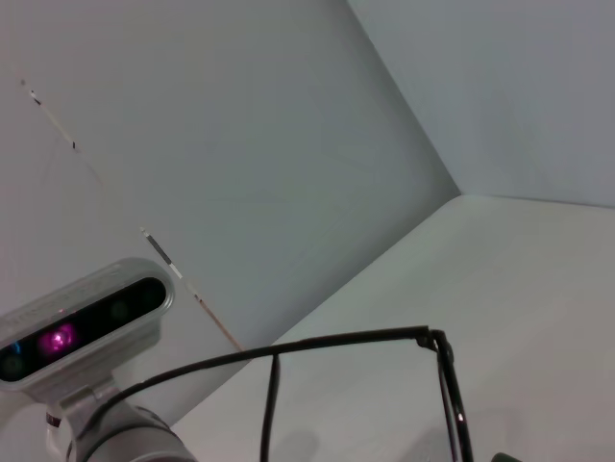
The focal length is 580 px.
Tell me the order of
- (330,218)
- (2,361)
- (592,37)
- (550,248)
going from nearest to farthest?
(2,361), (592,37), (550,248), (330,218)

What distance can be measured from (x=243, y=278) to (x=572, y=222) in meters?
0.384

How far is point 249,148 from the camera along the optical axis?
708 mm

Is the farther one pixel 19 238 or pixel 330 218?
pixel 330 218

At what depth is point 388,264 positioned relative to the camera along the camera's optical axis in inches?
30.95

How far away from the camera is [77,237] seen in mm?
648

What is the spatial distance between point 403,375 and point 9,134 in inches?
18.45

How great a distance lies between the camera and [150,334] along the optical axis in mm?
288

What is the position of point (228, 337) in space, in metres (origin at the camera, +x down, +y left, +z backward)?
(0.132, 0.108, -0.735)

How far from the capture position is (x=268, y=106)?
0.710m

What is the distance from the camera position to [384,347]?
2.036ft

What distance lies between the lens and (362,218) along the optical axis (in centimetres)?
78.8

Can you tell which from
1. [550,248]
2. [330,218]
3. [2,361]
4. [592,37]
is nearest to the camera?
[2,361]

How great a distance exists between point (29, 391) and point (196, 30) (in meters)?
0.499

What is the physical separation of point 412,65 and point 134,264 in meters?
0.547

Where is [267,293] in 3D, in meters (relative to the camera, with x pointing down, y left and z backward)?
(0.078, 0.060, -0.747)

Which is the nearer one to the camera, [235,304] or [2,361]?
[2,361]

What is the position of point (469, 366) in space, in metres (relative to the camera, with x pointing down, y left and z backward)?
(0.119, -0.138, -0.520)

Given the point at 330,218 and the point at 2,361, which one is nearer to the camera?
the point at 2,361

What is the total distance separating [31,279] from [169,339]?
0.168 m

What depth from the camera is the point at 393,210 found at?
80.5 centimetres

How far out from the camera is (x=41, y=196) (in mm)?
628

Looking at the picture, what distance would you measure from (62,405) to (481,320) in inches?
15.82
